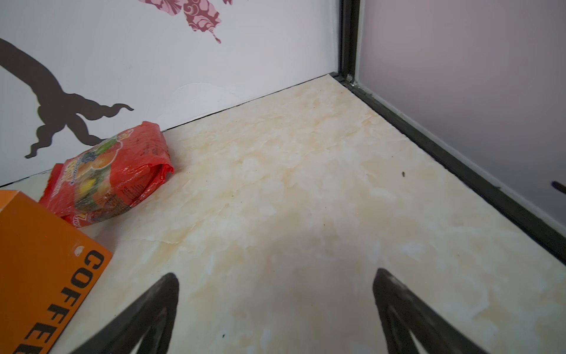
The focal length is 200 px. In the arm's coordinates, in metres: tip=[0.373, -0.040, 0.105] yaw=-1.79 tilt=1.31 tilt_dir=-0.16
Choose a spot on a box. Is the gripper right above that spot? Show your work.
Box: at (54, 263)
Going straight down, the gripper lands at: (299, 328)
Error right in the picture: about -0.216 m
Error up in the picture: about 0.046 m
Picture right, in the arm's axes = (cos(yaw), sin(yaw)) = (cos(-1.79), sin(-1.79)) = (-0.217, -0.976)
Picture up, in the arm's axes = (-sin(yaw), cos(yaw)) = (0.976, -0.217)
Move = error right * picture right + error up * picture up = -0.216 * (-0.217, -0.976) + 0.046 * (0.976, -0.217) = (0.092, 0.201) m
Target = tip + move = (0.373, -0.040) + (0.092, 0.201) = (0.465, 0.161) m
Distance to move = sqrt(0.092^2 + 0.201^2) = 0.221 m
Lined up (within 0.02 m)? 0.221 >= 0.02, so no
